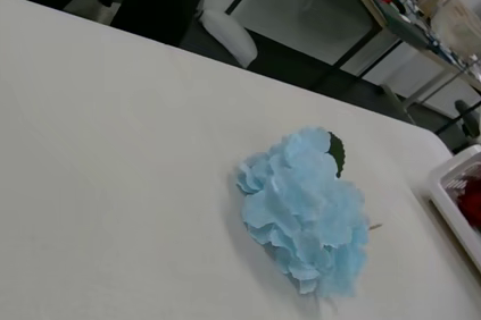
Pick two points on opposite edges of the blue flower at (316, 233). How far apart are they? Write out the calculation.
Physical size ≈ 15.8 cm
Opposite edges: (271, 149), (349, 295)
Apparent size = √((349 − 271)² + (295 − 149)²) = 166 px
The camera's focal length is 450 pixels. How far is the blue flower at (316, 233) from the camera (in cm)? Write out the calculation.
Depth = focal length × physical size ÷ apparent size = 450 × 15.8 ÷ 166 = 42.8 cm
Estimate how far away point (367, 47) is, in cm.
331.8
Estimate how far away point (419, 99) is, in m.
3.802
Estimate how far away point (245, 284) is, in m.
0.381
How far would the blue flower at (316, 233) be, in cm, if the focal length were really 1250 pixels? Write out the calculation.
Depth = focal length × physical size ÷ apparent size = 1250 × 15.8 ÷ 166 = 119.0 cm
